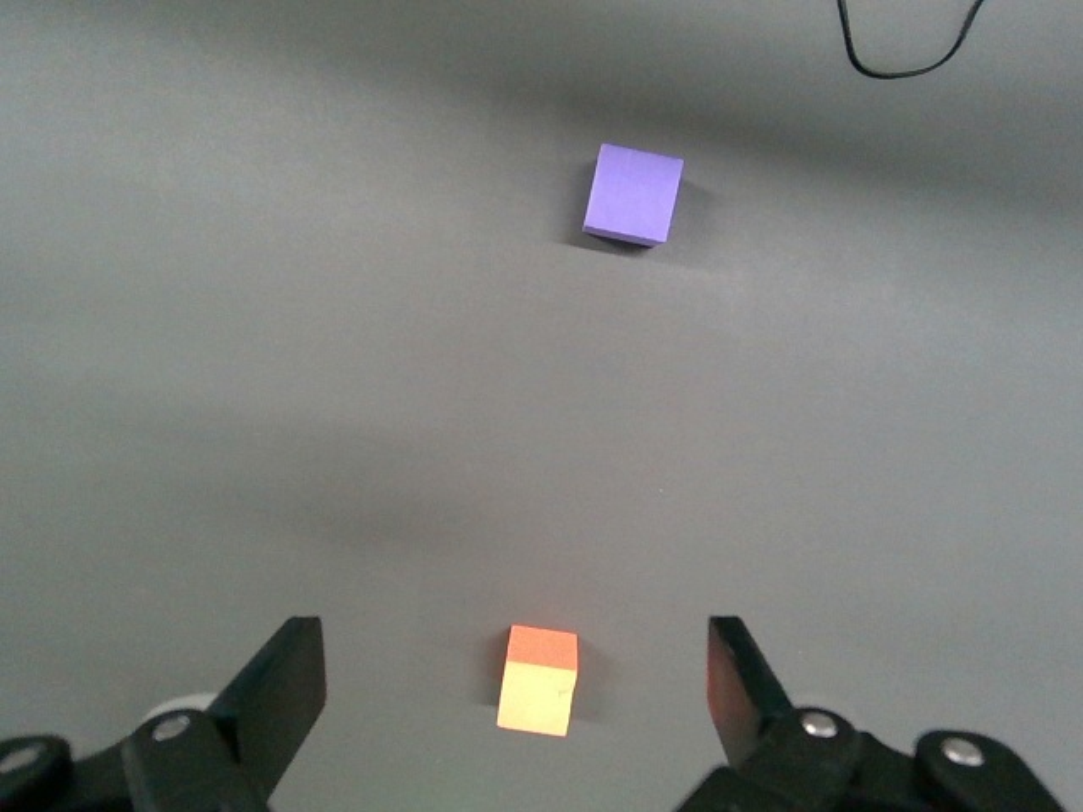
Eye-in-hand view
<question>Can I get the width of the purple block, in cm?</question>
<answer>Close to 6.2 centimeters.</answer>
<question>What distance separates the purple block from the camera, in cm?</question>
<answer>Close to 48.8 centimeters.</answer>
